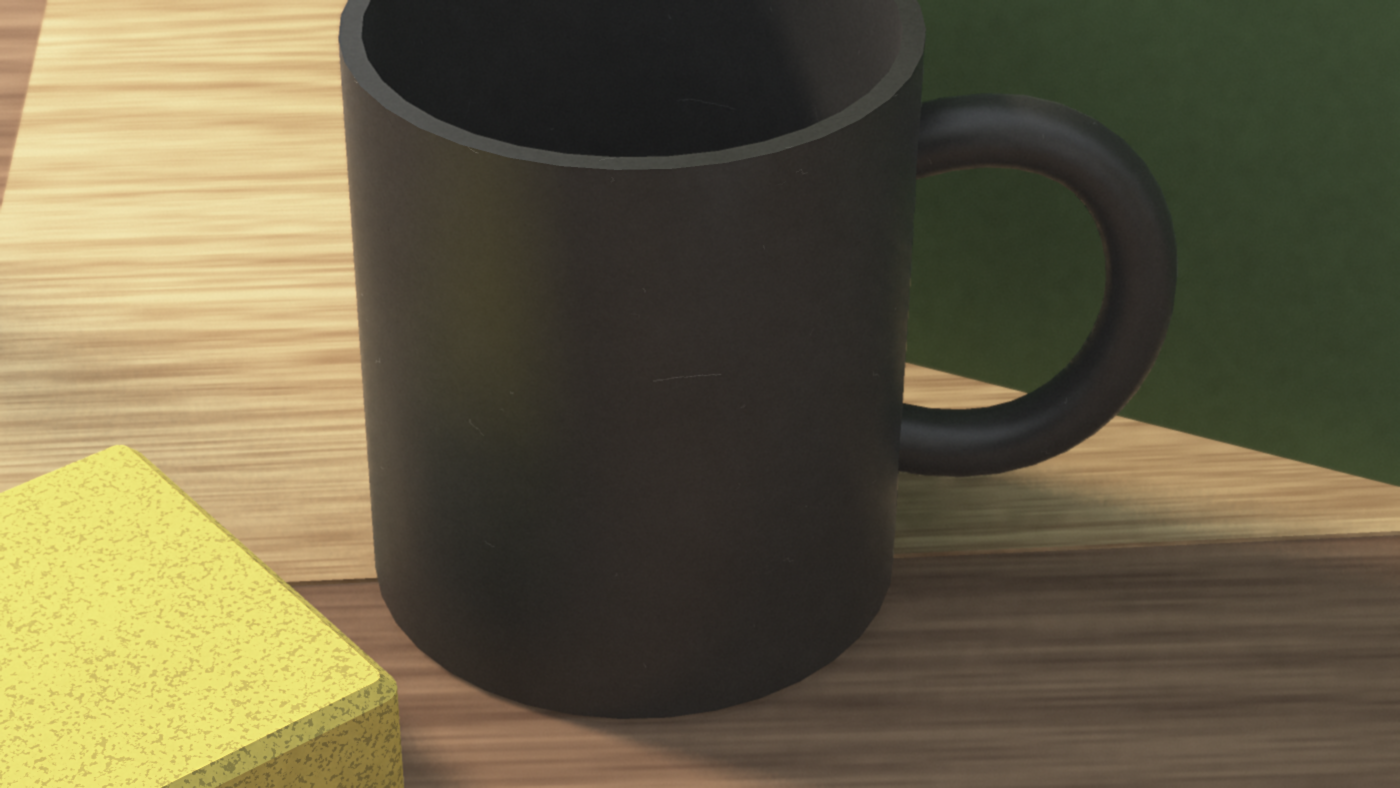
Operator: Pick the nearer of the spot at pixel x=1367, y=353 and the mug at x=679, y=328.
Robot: mug at x=679, y=328
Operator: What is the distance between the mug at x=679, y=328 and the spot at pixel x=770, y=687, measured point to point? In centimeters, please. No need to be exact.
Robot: 6
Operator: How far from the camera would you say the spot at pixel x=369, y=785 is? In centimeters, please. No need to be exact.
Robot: 35
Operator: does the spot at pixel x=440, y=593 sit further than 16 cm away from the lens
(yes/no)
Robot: yes
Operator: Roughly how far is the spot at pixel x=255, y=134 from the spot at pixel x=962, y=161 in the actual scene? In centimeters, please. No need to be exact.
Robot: 19
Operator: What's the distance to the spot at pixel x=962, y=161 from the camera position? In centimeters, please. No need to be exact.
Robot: 38
